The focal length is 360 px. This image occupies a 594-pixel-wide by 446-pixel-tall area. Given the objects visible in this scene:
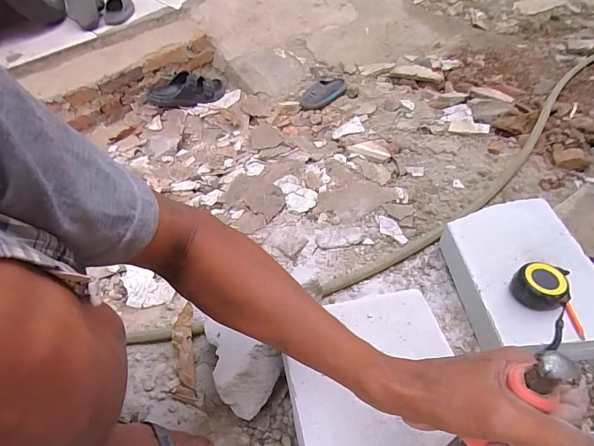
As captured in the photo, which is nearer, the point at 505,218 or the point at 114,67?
the point at 505,218

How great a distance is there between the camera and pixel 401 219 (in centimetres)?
79.1

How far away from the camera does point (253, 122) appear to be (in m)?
1.19

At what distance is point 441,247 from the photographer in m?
0.73

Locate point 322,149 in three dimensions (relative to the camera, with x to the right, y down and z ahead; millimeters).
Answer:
(70, -200, 1035)

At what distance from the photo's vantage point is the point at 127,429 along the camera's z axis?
472 mm

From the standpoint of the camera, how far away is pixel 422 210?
0.81m

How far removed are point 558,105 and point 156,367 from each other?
1.26 m

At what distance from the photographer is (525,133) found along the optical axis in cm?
99.5

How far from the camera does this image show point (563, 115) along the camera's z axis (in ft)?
3.50

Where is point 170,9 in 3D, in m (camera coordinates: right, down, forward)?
(-0.433, -0.720, 1.310)

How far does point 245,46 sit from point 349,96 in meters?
0.41

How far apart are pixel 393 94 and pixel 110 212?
1.19m

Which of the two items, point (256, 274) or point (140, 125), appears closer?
point (256, 274)

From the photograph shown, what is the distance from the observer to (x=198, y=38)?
49.20 inches

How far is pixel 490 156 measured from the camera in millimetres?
934

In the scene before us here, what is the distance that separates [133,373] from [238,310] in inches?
14.86

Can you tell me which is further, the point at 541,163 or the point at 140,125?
the point at 140,125

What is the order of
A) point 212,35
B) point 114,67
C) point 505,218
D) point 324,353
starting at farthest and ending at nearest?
point 212,35
point 114,67
point 505,218
point 324,353

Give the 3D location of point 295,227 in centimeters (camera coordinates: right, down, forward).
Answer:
(-0.5, 1.5, 80.0)

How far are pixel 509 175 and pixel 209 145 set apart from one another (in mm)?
808

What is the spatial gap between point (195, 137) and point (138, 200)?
0.94m

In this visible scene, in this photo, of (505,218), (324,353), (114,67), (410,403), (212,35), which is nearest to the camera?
(410,403)
